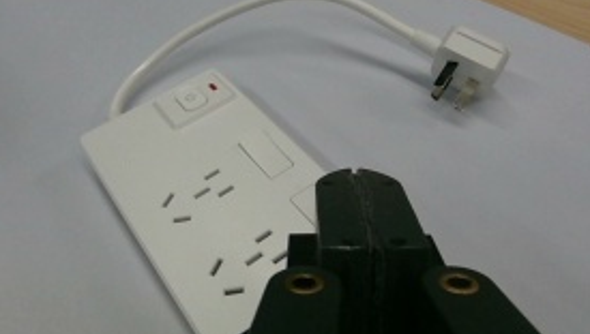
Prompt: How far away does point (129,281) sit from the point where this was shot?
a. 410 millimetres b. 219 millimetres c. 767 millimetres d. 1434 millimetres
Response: b

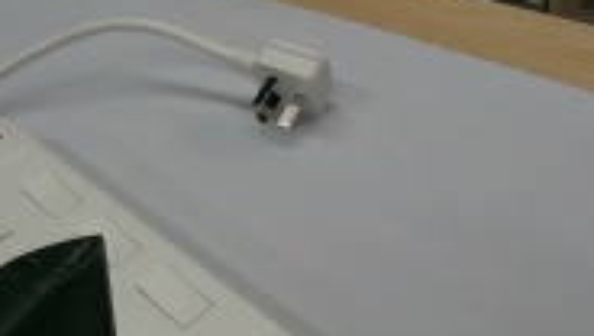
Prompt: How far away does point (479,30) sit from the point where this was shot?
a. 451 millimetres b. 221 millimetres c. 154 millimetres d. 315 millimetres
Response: a

